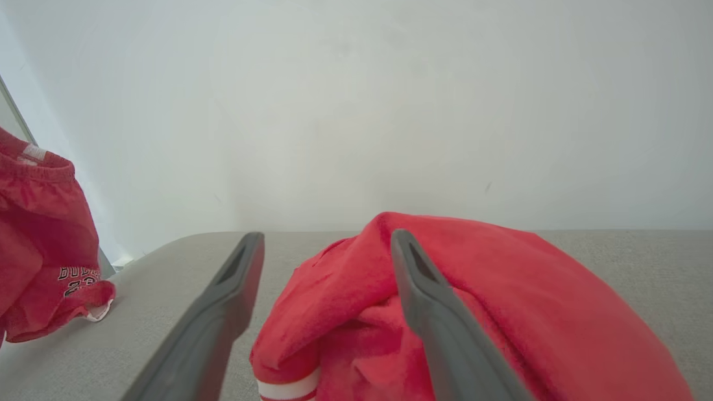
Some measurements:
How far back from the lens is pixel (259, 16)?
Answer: roughly 552 millimetres
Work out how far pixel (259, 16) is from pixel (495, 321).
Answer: roughly 601 millimetres
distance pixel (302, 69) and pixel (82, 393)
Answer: roughly 522 millimetres
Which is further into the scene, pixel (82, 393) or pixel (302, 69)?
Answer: pixel (302, 69)
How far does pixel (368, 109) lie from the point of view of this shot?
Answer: roughly 533 millimetres
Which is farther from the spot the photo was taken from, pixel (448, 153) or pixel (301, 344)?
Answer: pixel (448, 153)
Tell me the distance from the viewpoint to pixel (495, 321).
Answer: roughly 119 millimetres
